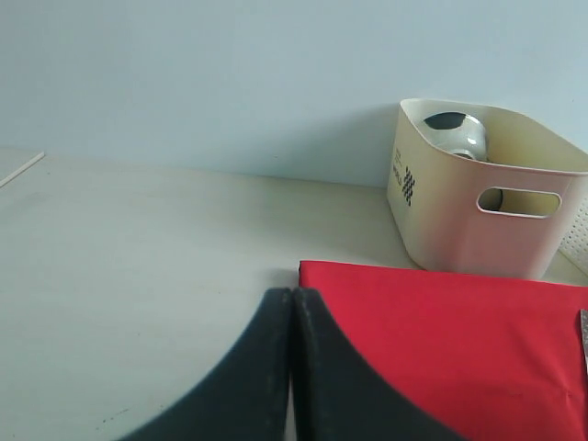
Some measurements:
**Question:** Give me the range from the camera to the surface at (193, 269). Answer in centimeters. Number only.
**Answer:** 47.1

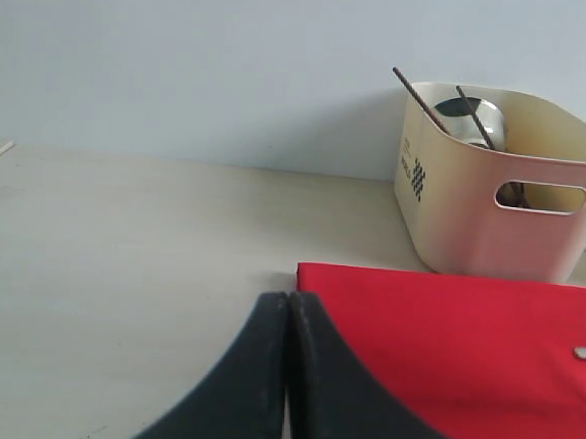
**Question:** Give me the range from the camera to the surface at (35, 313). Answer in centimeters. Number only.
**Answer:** 40.8

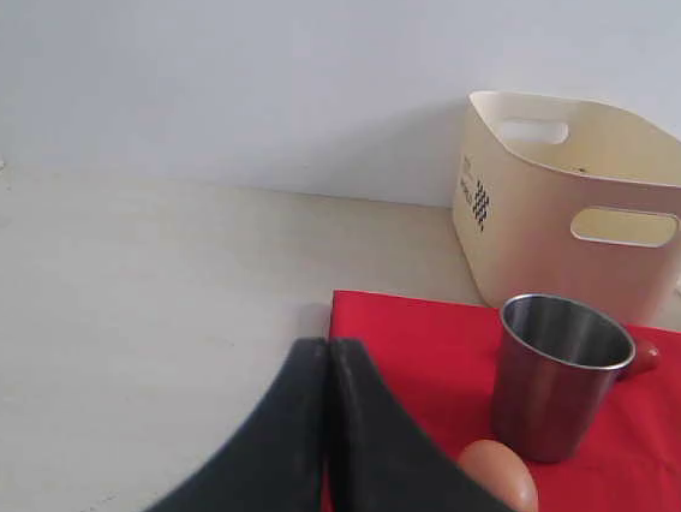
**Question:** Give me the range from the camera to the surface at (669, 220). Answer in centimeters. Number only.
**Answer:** 46.3

